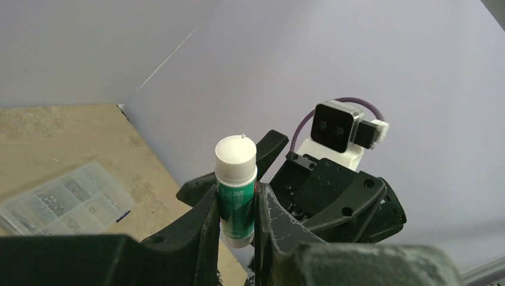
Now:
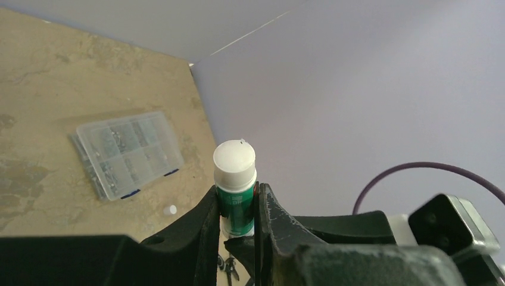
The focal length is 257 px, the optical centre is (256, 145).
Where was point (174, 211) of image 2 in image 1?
hidden
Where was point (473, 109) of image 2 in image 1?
[378, 68]
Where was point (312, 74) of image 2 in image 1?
[235, 79]
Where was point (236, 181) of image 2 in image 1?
moved
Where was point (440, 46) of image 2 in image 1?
[333, 22]
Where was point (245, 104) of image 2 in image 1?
[185, 126]
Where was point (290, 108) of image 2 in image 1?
[227, 116]
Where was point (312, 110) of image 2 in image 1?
[247, 112]
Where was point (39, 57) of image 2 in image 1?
out of view
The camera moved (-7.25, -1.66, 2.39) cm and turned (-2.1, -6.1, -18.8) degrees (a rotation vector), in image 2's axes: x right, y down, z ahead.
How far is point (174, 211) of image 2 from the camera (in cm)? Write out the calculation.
Same point in image 1: hidden, so can't triangulate
Depth by eye ~ 55.5 cm
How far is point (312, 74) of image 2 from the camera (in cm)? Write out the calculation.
Same point in image 1: (235, 79)
Lens distortion: small
With the camera's turn undone = (235, 79) rotated by (2.1, 6.1, 18.8) degrees = (286, 70)
Shift in x = 286 - 312 = -26 px
Pixels from centre = 286 - 256 = 30 px
Depth = (focal length * move right - pixels from centre * move ahead) / shift = (257 * (-7.25) - 30 * 2.39) / (-26) = (-1863.25 - 71.7) / (-26) = -1934.95 / (-26) = 74.4 cm
